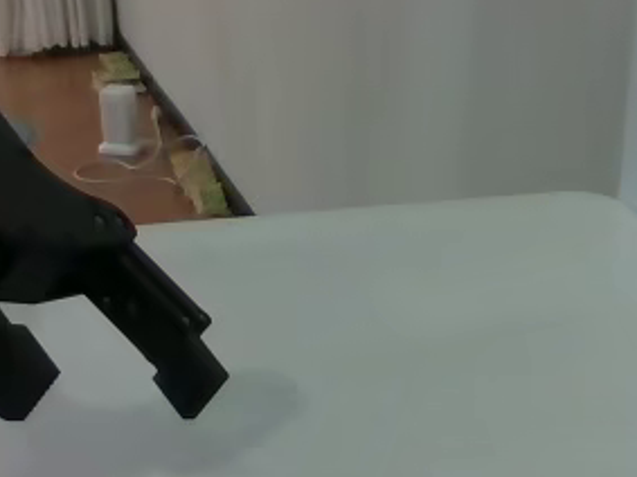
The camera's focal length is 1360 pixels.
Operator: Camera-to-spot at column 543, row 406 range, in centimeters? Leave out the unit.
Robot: 59.8
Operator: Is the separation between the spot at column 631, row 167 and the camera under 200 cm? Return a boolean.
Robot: True
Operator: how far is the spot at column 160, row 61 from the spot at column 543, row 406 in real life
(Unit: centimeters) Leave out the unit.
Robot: 212.4
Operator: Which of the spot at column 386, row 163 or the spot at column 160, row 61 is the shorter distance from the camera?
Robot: spot at column 386, row 163
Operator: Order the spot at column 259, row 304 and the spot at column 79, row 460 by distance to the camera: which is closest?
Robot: spot at column 79, row 460
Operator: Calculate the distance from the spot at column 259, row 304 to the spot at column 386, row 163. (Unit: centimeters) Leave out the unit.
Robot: 76.5
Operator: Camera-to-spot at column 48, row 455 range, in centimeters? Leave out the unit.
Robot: 55.5
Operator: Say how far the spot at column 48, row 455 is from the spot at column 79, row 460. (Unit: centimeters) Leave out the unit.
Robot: 1.3
